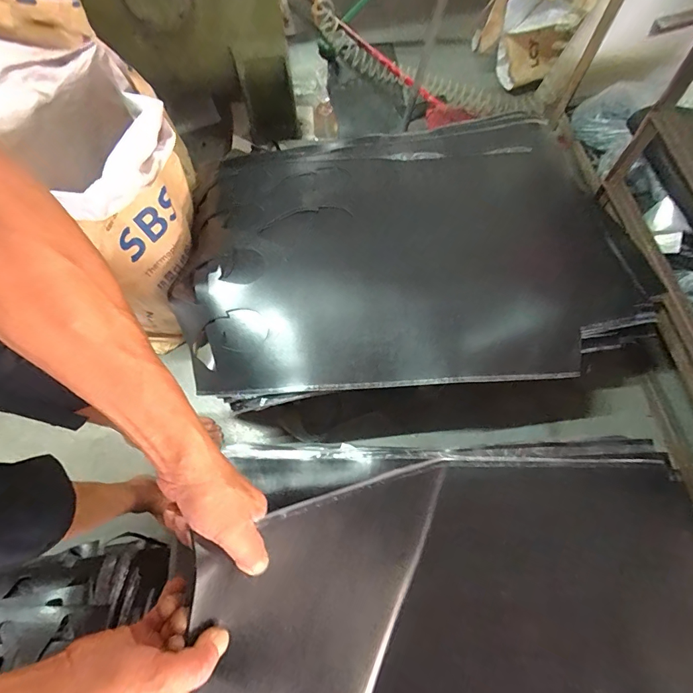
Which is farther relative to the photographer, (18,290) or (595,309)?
(595,309)

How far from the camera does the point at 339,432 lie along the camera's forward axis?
1015 mm

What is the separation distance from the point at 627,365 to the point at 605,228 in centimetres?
35.9

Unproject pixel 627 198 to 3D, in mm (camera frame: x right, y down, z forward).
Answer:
(682, -359, 981)

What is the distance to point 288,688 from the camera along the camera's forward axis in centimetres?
44.3

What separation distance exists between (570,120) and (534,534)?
3.449ft

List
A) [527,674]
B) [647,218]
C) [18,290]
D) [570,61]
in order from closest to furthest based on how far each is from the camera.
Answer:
[18,290]
[527,674]
[647,218]
[570,61]

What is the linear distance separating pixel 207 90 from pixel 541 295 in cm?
123.0

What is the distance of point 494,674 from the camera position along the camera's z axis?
24.68 inches

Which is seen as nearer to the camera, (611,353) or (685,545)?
(685,545)

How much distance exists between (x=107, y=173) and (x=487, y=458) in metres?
0.82

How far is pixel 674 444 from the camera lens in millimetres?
960

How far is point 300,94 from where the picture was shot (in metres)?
1.51

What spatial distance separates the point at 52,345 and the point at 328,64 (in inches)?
67.49

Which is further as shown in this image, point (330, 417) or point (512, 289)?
point (330, 417)

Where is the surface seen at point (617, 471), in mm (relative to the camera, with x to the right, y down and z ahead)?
(486, 224, 724)

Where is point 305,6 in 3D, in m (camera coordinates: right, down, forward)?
(-0.154, -1.281, 1.525)

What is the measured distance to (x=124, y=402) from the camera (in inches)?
12.44

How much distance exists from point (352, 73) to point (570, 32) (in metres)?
0.77

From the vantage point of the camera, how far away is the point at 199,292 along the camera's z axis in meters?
0.87

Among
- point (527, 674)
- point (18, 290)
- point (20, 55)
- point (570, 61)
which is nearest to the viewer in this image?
point (18, 290)

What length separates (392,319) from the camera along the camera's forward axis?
0.81 meters

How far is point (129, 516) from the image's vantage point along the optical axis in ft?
2.95
